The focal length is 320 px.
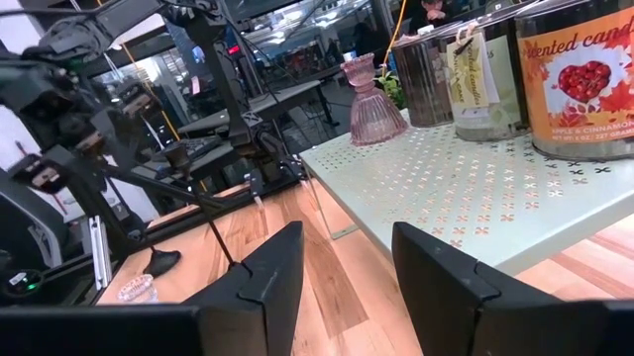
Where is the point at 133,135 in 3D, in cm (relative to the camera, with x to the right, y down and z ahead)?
(-24.7, -5.7, 41.0)

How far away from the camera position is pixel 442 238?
0.172m

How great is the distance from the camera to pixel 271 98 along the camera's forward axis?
4.313 ft

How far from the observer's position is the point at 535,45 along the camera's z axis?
7.12 inches

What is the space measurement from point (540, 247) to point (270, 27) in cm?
389.6

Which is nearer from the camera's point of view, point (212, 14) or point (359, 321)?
point (359, 321)

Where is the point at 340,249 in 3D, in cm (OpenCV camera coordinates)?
(2.2, 9.6, 44.0)

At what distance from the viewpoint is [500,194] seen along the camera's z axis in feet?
0.627

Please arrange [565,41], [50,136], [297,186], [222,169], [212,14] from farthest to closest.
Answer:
[222,169], [297,186], [212,14], [50,136], [565,41]

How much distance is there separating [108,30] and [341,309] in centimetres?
51.3

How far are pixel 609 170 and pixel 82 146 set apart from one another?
0.511 meters

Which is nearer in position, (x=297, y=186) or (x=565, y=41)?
(x=565, y=41)

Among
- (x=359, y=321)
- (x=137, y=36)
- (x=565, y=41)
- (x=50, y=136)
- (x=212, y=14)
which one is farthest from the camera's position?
(x=137, y=36)

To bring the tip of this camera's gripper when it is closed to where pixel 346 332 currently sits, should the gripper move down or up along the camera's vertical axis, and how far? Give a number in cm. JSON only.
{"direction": "down", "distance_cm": 13.0}

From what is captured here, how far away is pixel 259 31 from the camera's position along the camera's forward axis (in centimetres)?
357.0

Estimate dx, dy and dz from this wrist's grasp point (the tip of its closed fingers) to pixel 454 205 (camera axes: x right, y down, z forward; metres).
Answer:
(0.069, -0.003, 0.088)

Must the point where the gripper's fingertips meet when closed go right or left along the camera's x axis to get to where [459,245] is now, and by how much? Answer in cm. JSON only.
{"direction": "right", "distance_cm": 5.8}

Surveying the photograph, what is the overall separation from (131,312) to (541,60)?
0.222m

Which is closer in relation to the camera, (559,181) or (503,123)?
(559,181)

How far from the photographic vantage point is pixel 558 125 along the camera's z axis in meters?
0.191

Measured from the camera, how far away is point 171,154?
14.93 inches

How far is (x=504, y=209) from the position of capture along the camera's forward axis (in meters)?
0.177

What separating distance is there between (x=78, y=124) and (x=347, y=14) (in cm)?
363.5

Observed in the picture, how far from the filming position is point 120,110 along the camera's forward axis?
15.70 inches

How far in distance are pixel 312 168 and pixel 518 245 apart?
23.0cm

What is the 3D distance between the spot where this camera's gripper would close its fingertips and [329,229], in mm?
392

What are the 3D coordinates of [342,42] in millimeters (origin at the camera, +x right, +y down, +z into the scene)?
(201, -1553, 3592)
